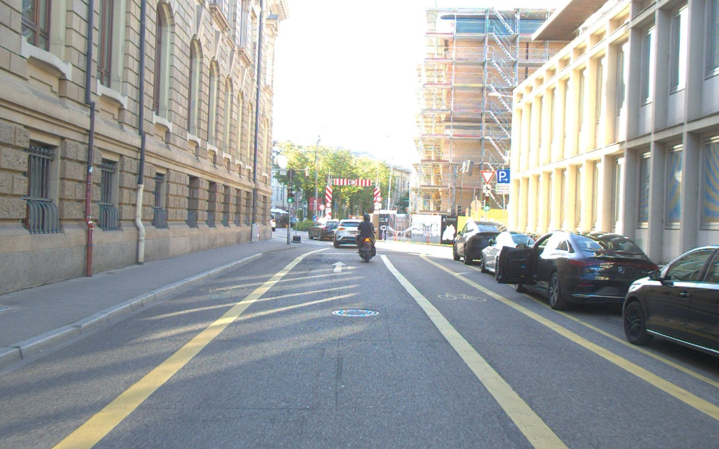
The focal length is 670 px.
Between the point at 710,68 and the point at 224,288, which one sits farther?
the point at 710,68

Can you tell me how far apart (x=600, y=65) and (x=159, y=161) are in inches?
647

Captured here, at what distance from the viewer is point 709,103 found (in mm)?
17096

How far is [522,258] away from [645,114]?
9157 millimetres

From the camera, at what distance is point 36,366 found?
275 inches

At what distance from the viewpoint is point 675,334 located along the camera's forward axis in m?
8.70

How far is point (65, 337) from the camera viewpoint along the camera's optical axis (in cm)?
843

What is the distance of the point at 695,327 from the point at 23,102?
10.6m

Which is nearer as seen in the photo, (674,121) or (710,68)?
(710,68)

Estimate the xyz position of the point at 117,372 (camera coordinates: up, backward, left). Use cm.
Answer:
(-143, -676, 245)

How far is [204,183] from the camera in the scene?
84.7 ft

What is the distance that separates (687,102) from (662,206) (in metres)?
3.16

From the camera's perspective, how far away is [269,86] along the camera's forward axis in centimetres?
4394

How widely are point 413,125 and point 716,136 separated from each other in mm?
42719

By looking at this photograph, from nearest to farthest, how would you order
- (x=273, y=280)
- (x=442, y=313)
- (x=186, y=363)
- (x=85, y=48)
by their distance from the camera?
(x=186, y=363) → (x=442, y=313) → (x=85, y=48) → (x=273, y=280)

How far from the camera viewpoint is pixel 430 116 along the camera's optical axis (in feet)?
190

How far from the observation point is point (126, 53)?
1696 cm

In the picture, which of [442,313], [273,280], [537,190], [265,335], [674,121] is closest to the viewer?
[265,335]

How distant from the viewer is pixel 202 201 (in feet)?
85.3

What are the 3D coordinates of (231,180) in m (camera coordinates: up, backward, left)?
(1.96, -31.16, 6.00)

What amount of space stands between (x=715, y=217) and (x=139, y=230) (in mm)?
14946

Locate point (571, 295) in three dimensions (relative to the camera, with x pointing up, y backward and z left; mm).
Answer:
(-1244, -12286, -3902)

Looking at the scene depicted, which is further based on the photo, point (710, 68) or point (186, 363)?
point (710, 68)
